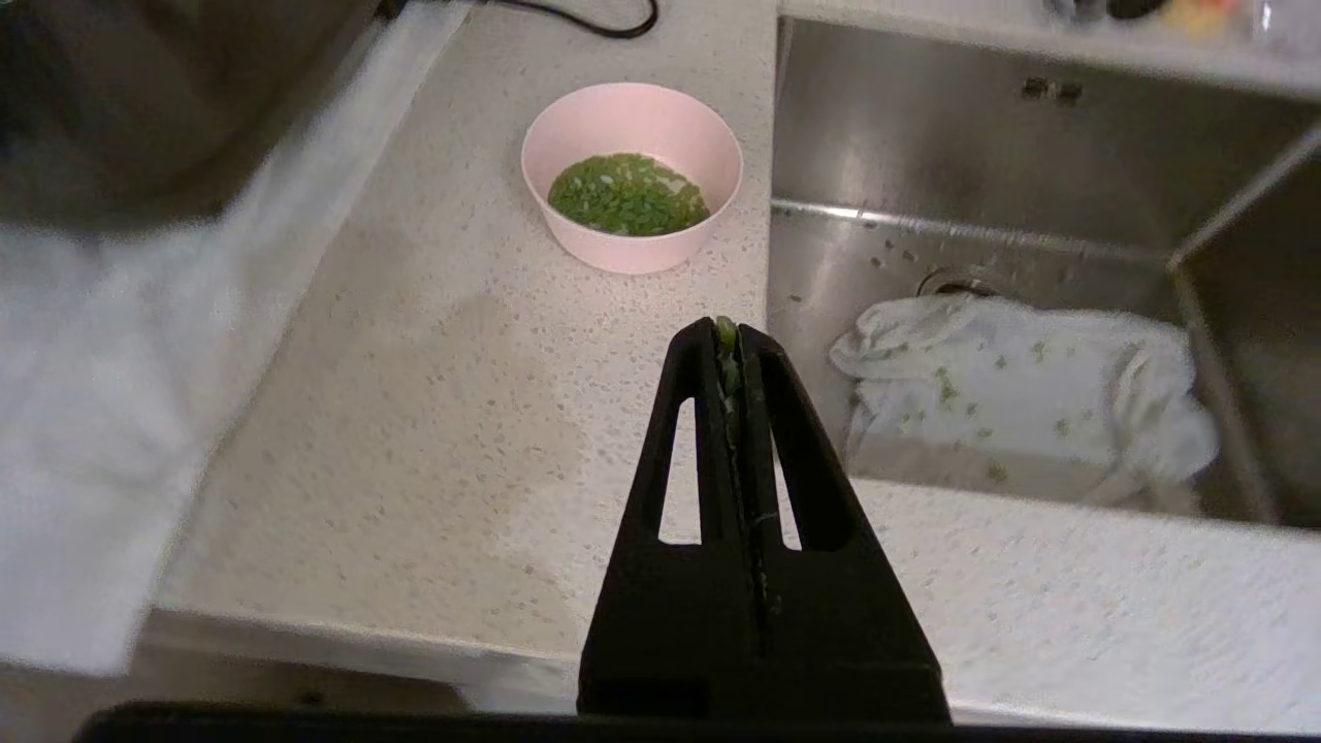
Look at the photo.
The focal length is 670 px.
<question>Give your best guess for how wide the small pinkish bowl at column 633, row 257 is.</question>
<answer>It's about 11.6 centimetres across.</answer>
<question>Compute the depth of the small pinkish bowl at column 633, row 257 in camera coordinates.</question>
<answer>Approximately 33.5 centimetres.</answer>
